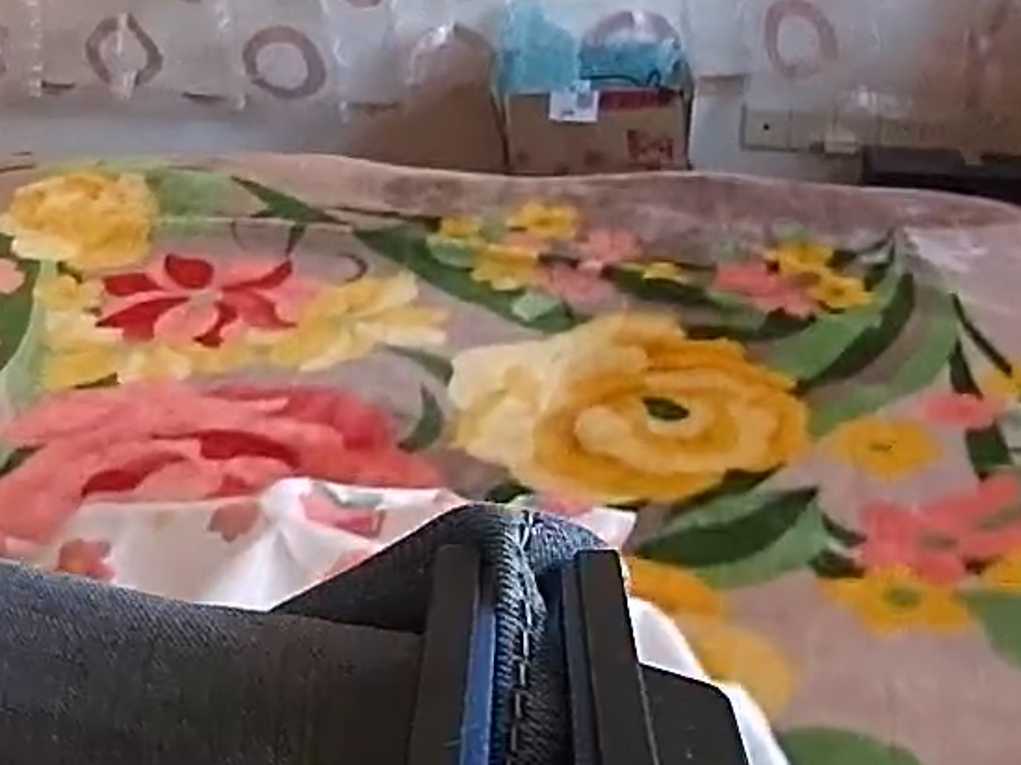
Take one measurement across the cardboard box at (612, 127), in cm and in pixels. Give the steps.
True span ~ 29.9 cm
Edge pixels: (503, 135), (690, 123)
Apparent span = sqrt((690 - 503)**2 + (135 - 123)**2) = 187 px
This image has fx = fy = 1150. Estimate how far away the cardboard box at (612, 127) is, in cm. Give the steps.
Depth = focal length * true span / apparent span = 1150 * 29.9 / 187 = 183.9 cm
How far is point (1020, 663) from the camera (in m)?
0.669
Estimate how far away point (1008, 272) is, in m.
1.180
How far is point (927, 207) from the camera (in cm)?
132.6
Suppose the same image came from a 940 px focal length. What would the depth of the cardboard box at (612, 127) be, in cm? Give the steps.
Depth = focal length * true span / apparent span = 940 * 29.9 / 187 = 150.3 cm
